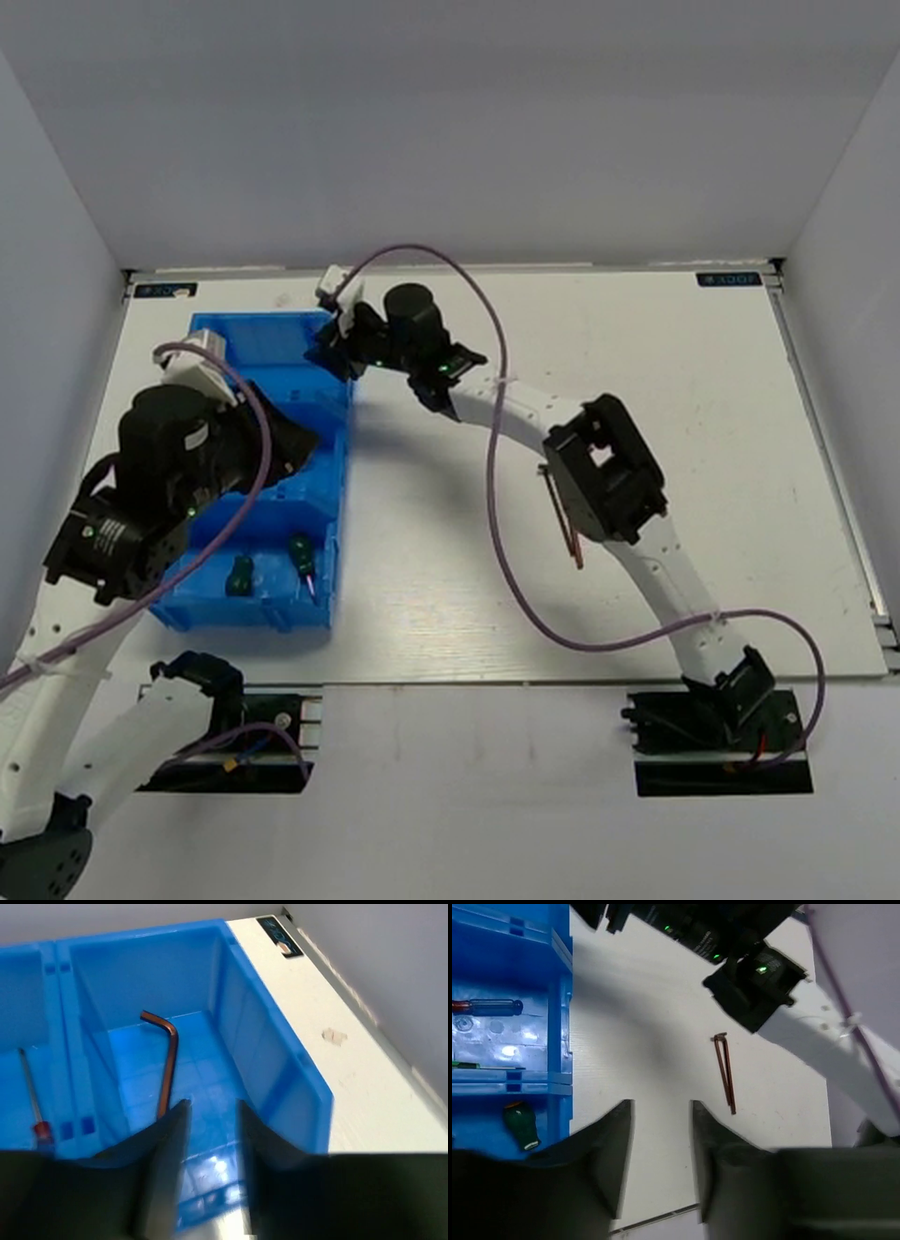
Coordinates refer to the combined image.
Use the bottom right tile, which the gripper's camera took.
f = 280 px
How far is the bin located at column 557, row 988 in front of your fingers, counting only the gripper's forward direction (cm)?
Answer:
21.9 cm.
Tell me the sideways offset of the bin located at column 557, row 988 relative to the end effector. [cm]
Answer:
Left by 13.8 cm.
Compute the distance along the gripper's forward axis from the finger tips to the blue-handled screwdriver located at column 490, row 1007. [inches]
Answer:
7.6 in.
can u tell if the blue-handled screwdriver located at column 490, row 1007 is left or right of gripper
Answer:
Left.
